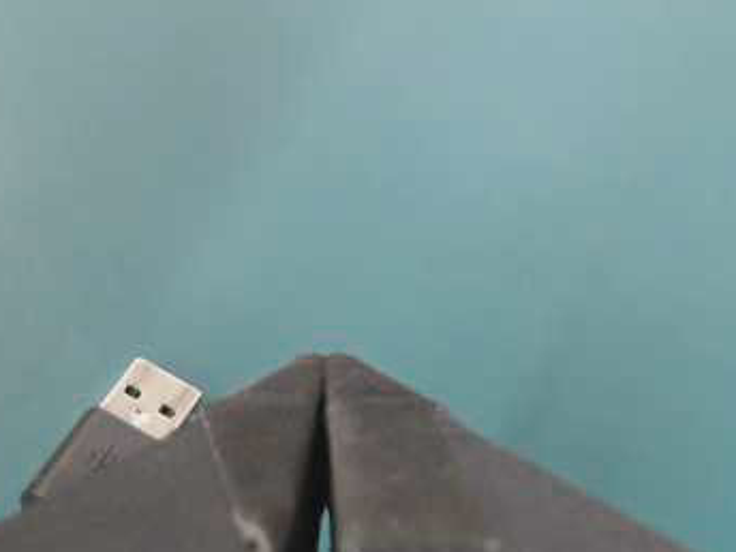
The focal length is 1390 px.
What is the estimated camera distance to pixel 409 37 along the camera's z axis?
10.23 inches

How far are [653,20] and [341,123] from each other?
0.07m

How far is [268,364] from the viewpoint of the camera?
0.21 meters

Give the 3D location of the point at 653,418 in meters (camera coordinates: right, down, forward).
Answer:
(0.046, 0.023, 0.224)

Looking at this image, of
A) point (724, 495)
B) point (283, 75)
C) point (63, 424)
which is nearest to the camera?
point (63, 424)

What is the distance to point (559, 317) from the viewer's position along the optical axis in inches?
9.08

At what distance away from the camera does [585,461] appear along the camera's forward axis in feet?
0.36

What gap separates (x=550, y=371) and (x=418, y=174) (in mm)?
42

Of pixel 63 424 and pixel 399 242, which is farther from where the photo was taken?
pixel 399 242

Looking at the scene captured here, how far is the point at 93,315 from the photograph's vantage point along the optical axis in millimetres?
209

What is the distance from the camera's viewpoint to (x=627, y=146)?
25.7 centimetres

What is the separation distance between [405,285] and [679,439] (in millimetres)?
50

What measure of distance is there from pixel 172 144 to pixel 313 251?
0.03 metres

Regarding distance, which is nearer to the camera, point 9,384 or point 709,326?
point 9,384

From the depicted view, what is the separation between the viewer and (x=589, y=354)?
0.747ft

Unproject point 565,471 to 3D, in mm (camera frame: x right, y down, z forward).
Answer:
(15, 15, 109)

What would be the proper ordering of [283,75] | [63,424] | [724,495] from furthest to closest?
1. [283,75]
2. [724,495]
3. [63,424]

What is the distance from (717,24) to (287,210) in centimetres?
10.7

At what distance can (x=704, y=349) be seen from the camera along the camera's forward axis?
23.4 cm

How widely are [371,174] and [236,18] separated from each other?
0.132ft

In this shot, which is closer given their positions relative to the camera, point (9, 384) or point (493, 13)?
point (9, 384)

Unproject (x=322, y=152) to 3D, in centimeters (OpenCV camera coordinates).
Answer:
(-0.8, -2.1, 23.9)

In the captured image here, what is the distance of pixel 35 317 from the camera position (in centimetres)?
20.7
